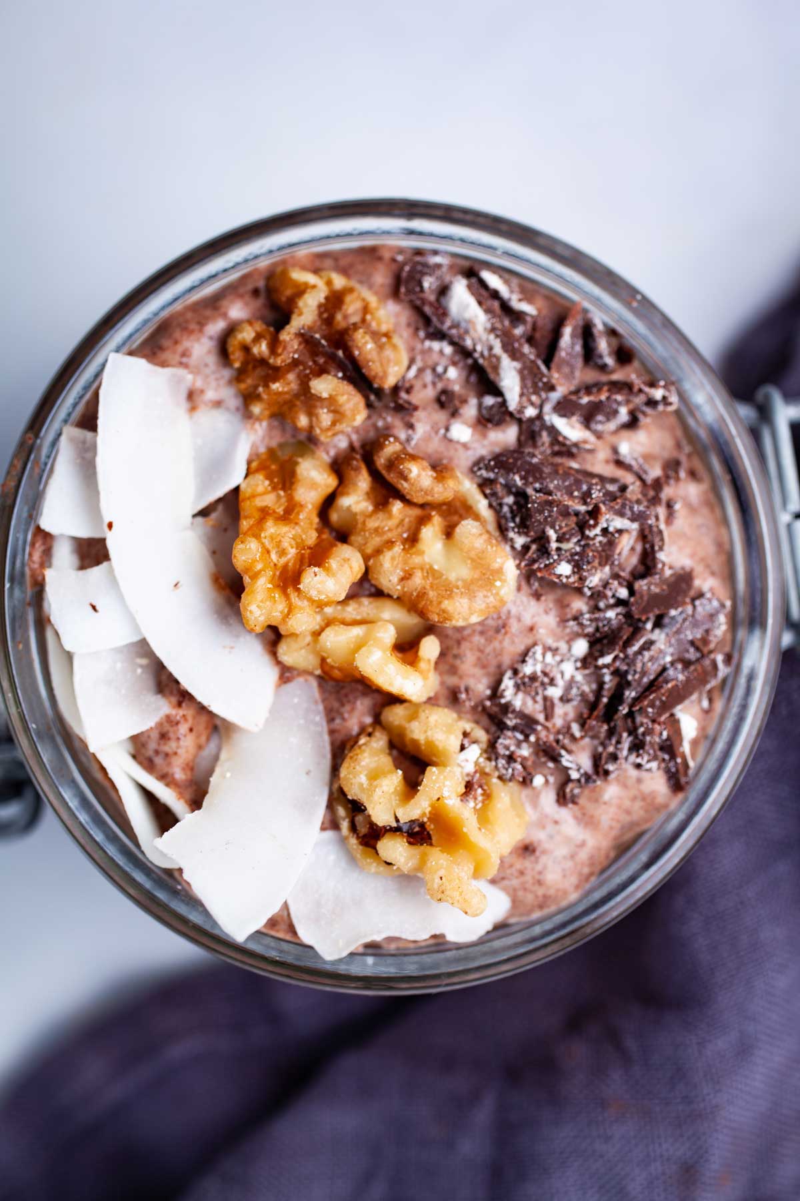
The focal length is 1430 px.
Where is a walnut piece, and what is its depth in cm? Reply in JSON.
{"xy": [429, 810], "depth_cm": 16.9}
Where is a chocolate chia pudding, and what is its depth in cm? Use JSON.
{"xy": [501, 606], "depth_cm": 17.1}
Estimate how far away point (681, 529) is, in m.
0.190
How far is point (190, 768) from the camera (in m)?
0.182
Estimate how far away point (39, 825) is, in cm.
23.8
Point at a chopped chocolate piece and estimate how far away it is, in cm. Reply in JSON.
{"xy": [567, 516], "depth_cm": 17.4}
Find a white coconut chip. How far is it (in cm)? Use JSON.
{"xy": [173, 546], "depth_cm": 17.4}
